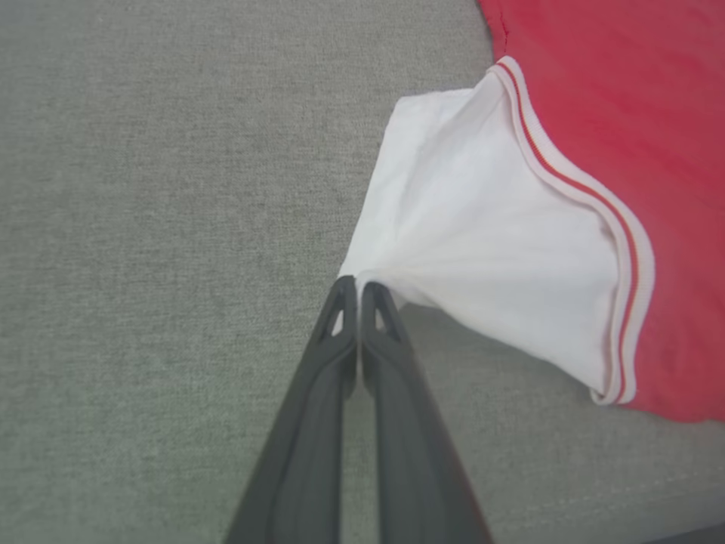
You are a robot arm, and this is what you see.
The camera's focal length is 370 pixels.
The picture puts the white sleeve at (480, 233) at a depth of 14.6 cm.
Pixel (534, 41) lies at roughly 20.1 cm from the camera.
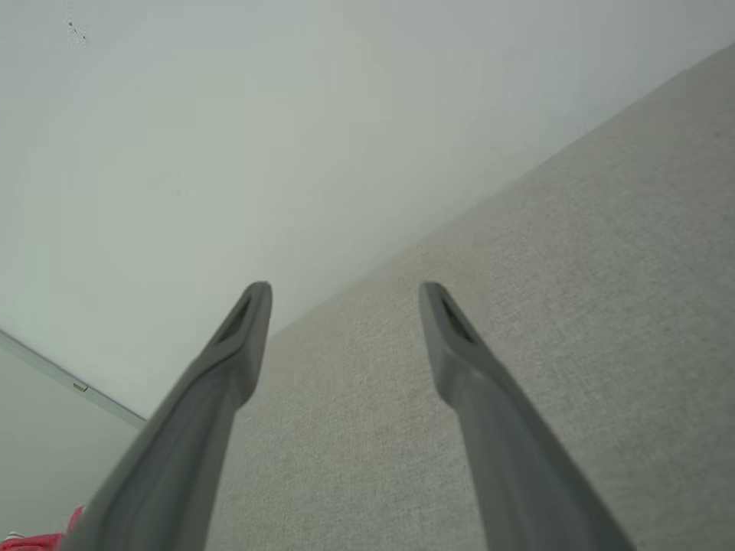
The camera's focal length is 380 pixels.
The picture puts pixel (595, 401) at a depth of 19.7 cm.
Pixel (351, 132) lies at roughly 57.4 cm from the camera.
